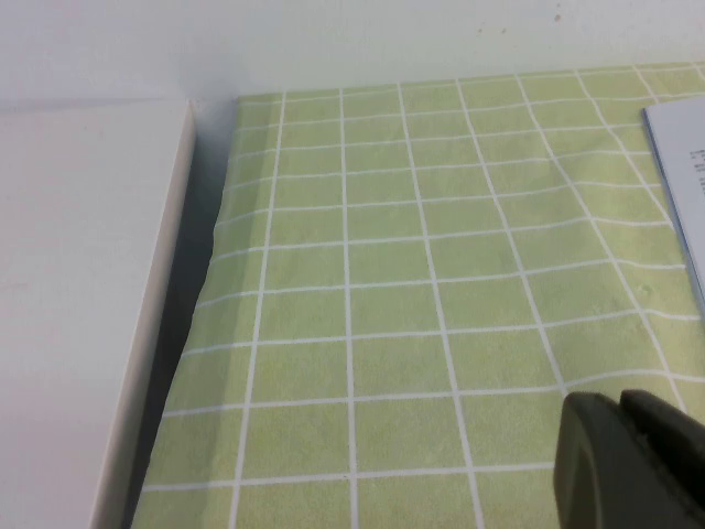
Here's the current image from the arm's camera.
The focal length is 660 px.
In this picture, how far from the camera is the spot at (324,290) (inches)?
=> Depth: 15.0 in.
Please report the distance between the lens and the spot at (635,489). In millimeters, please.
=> It's roughly 80 mm from the lens.
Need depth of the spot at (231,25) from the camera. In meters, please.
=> Somewhere near 0.552 m.
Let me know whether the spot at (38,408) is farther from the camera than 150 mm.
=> Yes
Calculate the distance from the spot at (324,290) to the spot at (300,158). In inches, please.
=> I'd say 6.1 in.
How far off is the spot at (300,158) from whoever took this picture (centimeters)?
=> 49.9 cm.
